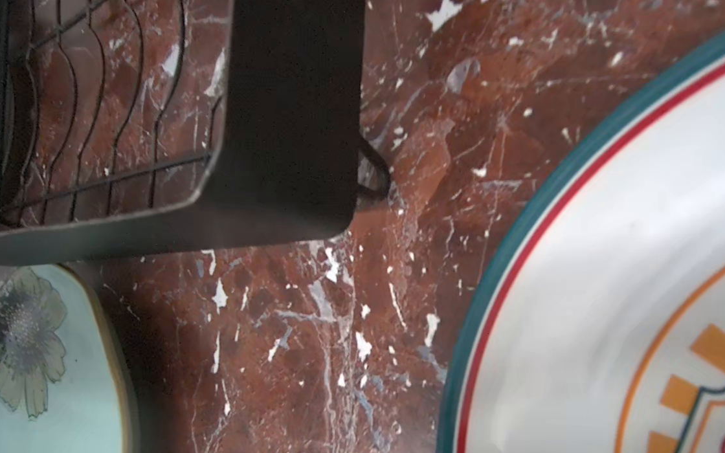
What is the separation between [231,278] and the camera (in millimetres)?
202

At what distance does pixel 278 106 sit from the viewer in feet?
0.370

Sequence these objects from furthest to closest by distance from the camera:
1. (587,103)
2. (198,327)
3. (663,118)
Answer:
(198,327), (587,103), (663,118)

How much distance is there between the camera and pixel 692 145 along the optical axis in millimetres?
94

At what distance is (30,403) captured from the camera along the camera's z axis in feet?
0.937

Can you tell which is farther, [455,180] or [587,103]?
[455,180]

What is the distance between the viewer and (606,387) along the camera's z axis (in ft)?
0.330

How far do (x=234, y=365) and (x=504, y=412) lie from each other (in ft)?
0.420

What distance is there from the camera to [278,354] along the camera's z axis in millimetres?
179

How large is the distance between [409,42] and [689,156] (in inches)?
3.93

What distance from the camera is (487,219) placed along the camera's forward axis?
0.443ft

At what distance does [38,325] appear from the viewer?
0.939 feet

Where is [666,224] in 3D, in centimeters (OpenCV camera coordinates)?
(7.2, 0.0, 9.7)

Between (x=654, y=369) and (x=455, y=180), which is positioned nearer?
(x=654, y=369)

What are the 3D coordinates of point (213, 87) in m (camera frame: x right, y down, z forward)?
(-0.070, -0.060, 0.230)

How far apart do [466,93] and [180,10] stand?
0.178 m

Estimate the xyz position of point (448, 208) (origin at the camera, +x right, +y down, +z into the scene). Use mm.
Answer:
(29, -5, 144)

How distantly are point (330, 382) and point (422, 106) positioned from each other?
0.099 m

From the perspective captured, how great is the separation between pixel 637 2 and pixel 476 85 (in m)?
0.048

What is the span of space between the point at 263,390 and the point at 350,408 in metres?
0.045

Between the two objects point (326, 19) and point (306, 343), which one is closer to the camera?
point (326, 19)

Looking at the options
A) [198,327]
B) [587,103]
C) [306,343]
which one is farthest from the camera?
[198,327]

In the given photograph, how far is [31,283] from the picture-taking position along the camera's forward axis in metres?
0.278
